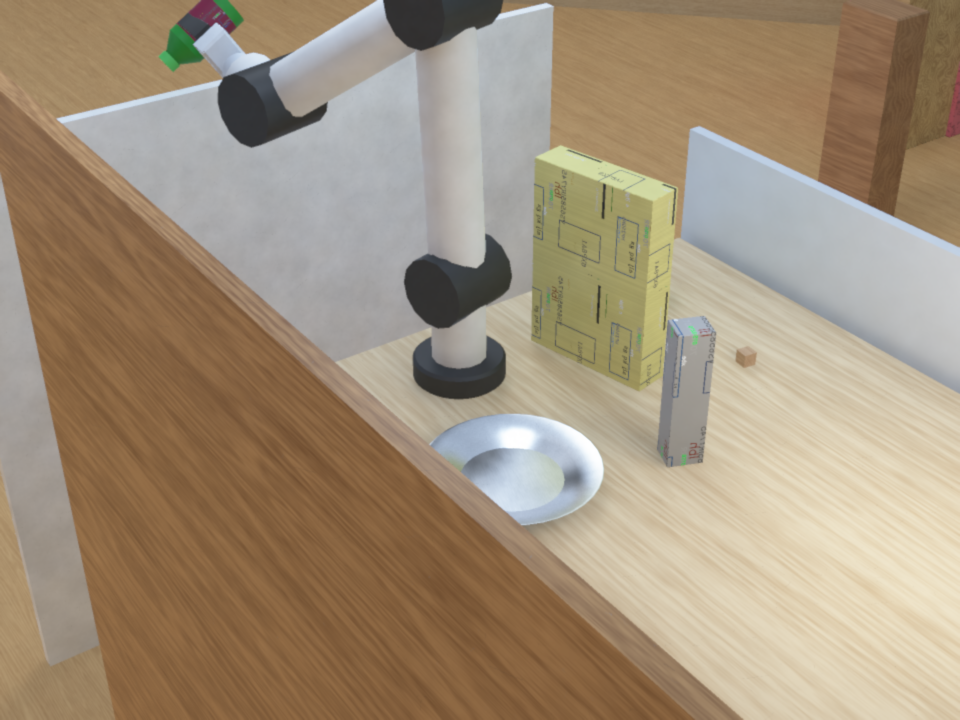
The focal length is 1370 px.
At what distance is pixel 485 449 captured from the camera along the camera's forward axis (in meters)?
1.74

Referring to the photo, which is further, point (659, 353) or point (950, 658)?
point (659, 353)

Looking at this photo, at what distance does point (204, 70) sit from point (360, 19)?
321.1cm

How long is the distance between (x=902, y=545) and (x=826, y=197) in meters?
0.58

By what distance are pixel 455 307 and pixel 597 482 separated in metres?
0.29

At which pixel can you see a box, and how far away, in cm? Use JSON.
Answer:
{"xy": [686, 390], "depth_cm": 165.0}

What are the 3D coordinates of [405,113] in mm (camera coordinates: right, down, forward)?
(-123, -406, 2250)

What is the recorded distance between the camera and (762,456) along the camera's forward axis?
68.06 inches

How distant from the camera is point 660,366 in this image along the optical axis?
186.9 cm

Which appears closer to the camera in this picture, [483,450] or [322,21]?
[483,450]

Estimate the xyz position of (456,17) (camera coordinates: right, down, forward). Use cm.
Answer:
(-2.7, -39.3, 157.1)

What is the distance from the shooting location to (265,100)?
1722 mm

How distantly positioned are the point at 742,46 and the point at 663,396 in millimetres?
3473

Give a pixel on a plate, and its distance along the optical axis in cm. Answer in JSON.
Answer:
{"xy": [525, 464], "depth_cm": 171.0}

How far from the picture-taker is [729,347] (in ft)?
6.39

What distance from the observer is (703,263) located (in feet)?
7.08

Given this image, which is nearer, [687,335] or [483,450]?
[687,335]

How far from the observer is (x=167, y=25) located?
200.55 inches

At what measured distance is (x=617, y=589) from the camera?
4.992 feet
